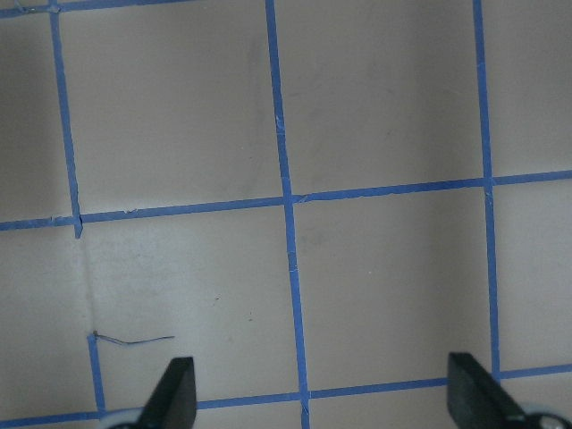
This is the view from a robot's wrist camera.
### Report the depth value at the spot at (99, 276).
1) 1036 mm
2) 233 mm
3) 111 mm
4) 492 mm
4) 492 mm

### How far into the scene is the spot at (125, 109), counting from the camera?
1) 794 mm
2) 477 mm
2) 477 mm

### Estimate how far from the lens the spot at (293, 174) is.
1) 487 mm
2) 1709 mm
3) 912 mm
1) 487 mm

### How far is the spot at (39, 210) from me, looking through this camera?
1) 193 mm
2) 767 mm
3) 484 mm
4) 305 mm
3) 484 mm

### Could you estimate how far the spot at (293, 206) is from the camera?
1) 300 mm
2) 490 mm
2) 490 mm

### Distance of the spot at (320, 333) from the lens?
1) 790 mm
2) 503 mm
2) 503 mm

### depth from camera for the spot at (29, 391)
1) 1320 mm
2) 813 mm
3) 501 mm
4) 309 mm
3) 501 mm

